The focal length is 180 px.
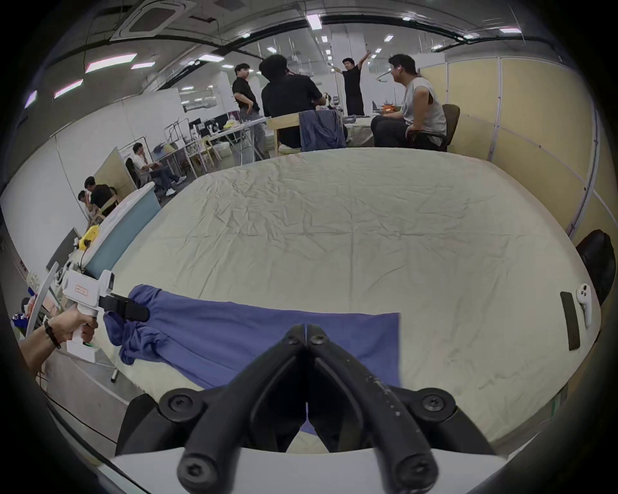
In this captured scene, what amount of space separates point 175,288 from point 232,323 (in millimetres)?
238

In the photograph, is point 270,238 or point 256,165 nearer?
point 270,238

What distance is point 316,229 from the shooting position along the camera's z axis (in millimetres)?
438

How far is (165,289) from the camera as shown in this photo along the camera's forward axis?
379 millimetres

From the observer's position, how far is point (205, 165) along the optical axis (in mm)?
3421

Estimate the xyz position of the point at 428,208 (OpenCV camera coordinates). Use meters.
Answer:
(0.326, -0.108, 0.423)

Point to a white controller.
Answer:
(584, 301)

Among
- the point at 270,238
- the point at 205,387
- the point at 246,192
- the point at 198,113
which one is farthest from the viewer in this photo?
the point at 198,113

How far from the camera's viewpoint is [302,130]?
3.489 feet

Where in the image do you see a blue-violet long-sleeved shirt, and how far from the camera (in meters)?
(250, 328), 0.268 meters

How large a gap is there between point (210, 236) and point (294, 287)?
1.130 feet

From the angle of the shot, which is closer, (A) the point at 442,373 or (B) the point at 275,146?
(A) the point at 442,373

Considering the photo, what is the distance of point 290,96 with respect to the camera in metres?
1.045

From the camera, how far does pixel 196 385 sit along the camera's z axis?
0.686 feet

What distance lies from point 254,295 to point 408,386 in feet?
0.981

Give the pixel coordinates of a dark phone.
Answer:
[569,320]

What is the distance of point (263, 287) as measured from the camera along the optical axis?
1.121 ft

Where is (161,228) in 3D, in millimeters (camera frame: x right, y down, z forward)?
(-665, -88, 644)

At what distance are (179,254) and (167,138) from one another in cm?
549.7

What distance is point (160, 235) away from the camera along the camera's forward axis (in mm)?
593
